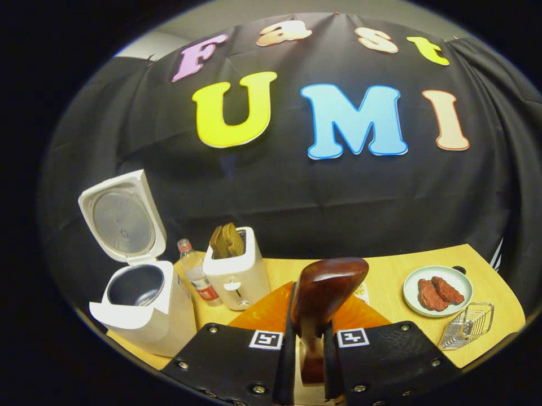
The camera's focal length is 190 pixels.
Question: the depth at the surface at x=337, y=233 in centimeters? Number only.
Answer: 60.0

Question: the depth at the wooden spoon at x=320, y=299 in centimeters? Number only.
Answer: 6.3

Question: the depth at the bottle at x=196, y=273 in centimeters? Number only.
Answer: 36.2

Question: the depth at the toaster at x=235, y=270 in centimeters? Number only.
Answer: 33.5

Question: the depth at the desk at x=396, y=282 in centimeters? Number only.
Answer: 35.3

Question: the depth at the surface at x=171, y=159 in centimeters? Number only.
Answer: 64.5

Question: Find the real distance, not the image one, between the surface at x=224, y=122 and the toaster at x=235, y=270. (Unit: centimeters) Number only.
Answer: 53.3

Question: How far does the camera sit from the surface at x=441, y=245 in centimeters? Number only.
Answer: 48.7

